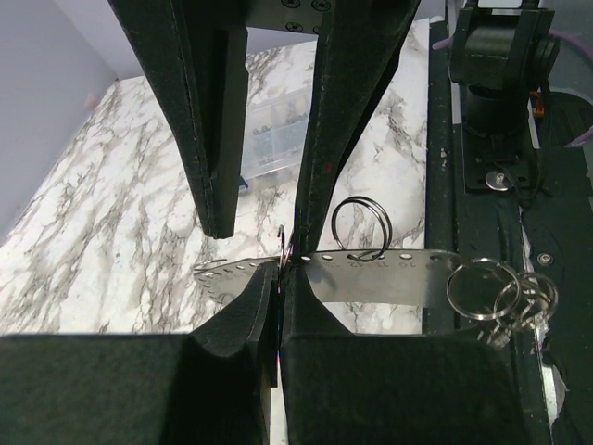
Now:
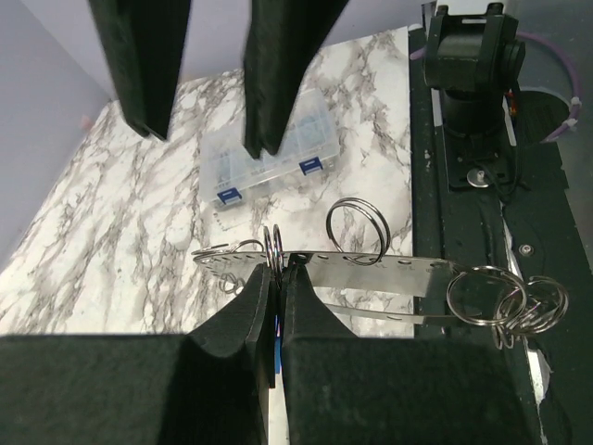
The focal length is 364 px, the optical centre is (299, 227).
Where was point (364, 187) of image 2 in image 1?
[376, 184]
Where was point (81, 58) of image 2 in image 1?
[89, 34]
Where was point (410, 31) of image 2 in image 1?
[431, 24]
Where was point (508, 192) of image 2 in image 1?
[528, 197]
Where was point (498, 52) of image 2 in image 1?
[531, 47]
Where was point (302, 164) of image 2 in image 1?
hidden
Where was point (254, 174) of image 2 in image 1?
[261, 164]
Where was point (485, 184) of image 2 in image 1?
[505, 188]
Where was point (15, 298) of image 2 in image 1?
[10, 276]
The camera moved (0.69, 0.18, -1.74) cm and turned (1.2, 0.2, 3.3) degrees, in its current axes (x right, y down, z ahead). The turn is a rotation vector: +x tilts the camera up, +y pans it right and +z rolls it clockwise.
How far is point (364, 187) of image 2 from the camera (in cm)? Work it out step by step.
In image 1: (376, 184)
Lens distortion: small
With the camera's turn undone = (376, 184) rotated by (-1.2, -0.2, -3.3) degrees = (372, 187)
Parallax in x = 372 - 364 = 8 px, too small to triangulate
Depth ≈ 46.3 cm
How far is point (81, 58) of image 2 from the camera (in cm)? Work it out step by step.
In image 1: (89, 34)
Lens distortion: small
With the camera's turn undone = (89, 34) rotated by (-1.2, -0.2, -3.3) degrees = (79, 56)
Parallax in x = 79 - 81 = -2 px, too small to triangulate
Depth ≈ 81.1 cm
